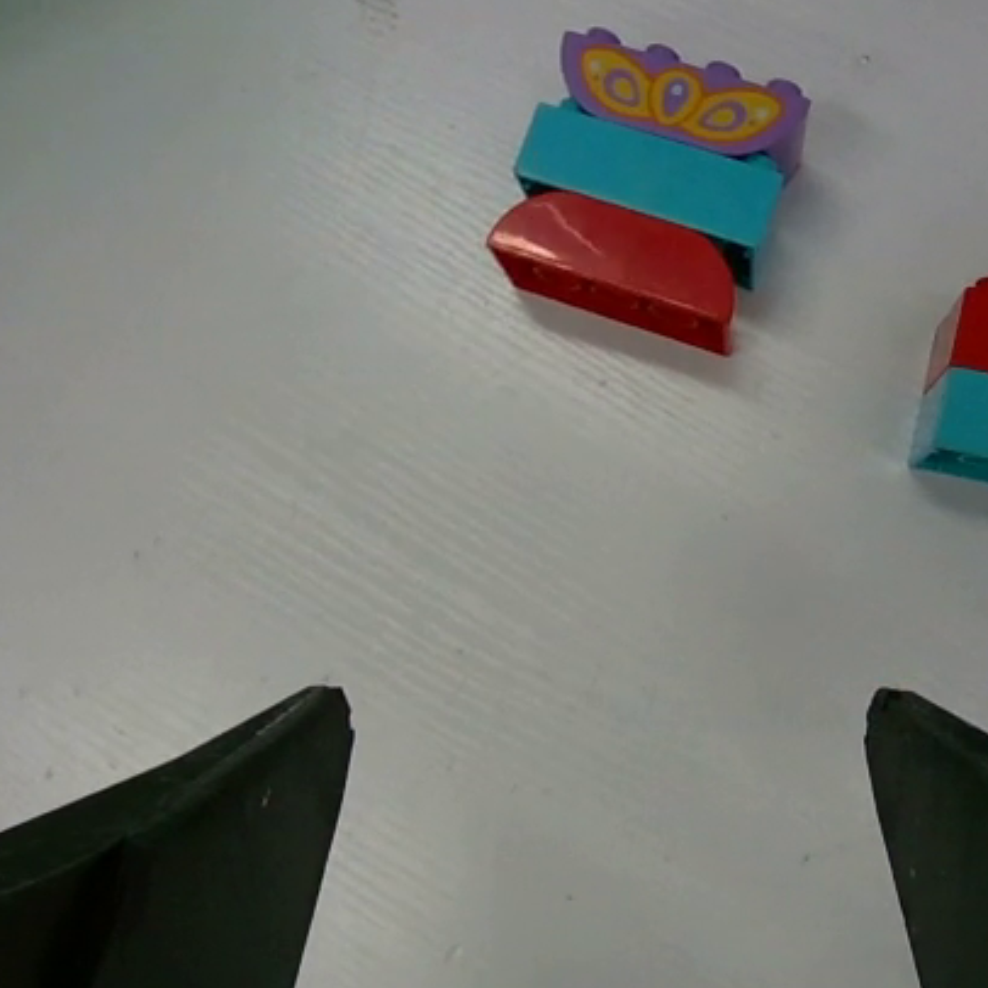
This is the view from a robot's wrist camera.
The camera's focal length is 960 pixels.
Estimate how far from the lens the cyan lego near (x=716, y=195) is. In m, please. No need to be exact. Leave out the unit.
0.23

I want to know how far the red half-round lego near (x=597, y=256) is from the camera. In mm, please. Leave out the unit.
229

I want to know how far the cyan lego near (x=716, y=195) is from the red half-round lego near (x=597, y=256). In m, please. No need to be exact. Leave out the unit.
0.03

